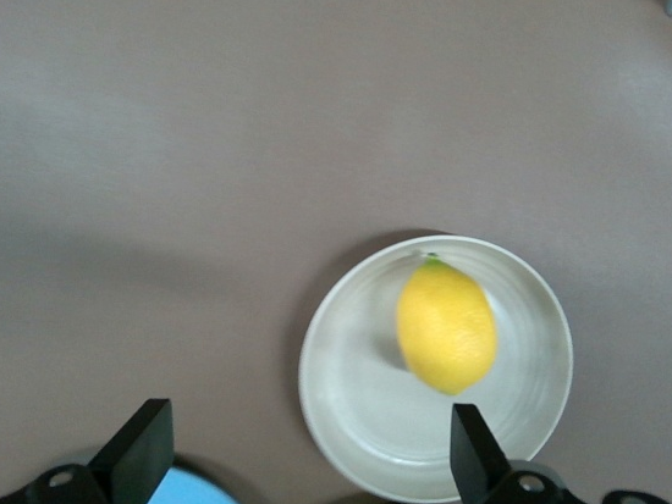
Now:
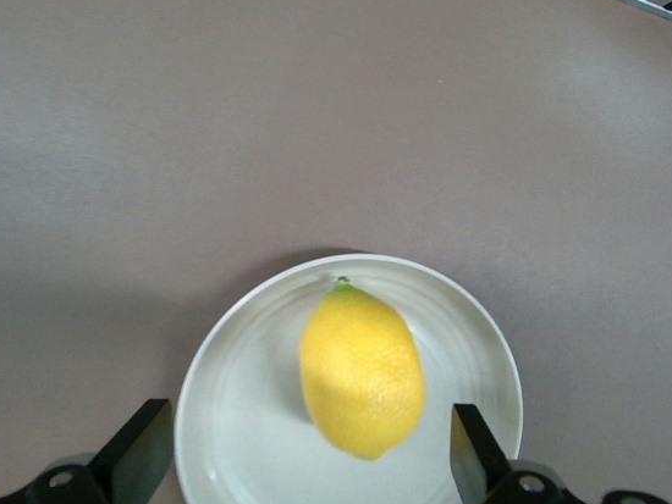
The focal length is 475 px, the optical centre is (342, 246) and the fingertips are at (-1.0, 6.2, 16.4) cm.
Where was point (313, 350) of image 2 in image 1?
[411, 309]
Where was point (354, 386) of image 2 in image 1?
[446, 336]
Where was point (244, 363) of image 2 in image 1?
[349, 318]
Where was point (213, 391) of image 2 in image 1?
[325, 339]
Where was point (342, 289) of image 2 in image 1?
[432, 263]
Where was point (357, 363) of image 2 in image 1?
[448, 319]
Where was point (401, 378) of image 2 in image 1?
[481, 332]
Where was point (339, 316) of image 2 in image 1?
[432, 284]
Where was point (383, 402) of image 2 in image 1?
[467, 349]
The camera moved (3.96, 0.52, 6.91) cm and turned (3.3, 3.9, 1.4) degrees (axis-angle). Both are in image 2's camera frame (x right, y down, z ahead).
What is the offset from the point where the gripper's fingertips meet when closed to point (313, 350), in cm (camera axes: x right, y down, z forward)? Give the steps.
Same point in image 1: (411, 309)
Lens distortion: small
Without the rotation = (411, 309) rotated by (-3.3, -3.9, -1.4) degrees = (381, 335)
Parallax in x = 381 - 313 = 68 px
Pixels from centre = 381 - 342 = 39 px
Depth = (focal length * move right - pixels from centre * move ahead) / parallax = (475 * 3.96 - 39 * 6.91) / 68 = (1881 - 269.49) / 68 = 1611.51 / 68 = 23.7 cm
Right of the camera = (x - centre x) * depth / focal length = (313 - 342) * 23.7 / 475 = -1.4 cm
Down from the camera = (y - centre y) * depth / focal length = (350 - 246) * 23.7 / 475 = 5.2 cm
From the fingertips = (right, down, depth) - fingertips = (-1.4, 5.2, 23.7) - (-1.0, 6.2, 16.4) = (-0.4, -1.0, 7.3) cm
Between the fingers? no
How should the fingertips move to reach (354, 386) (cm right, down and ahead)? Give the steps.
Same point in image 1: (446, 336)
Lens distortion: small
Without the rotation = (446, 336) rotated by (-3.3, -3.9, -1.4) degrees = (416, 361)
Parallax in x = 416 - 354 = 62 px
Pixels from centre = 416 - 342 = 74 px
Depth = (focal length * move right - pixels from centre * move ahead) / parallax = (475 * 3.96 - 74 * 6.91) / 62 = (1881 - 511.34) / 62 = 1369.66 / 62 = 22.1 cm
Right of the camera = (x - centre x) * depth / focal length = (354 - 342) * 22.1 / 475 = 0.6 cm
Down from the camera = (y - centre y) * depth / focal length = (386 - 246) * 22.1 / 475 = 6.5 cm
From the fingertips = (right, down, depth) - fingertips = (0.6, 6.5, 22.1) - (-1.0, 6.2, 16.4) = (1.6, 0.3, 5.7) cm
Between the fingers? no
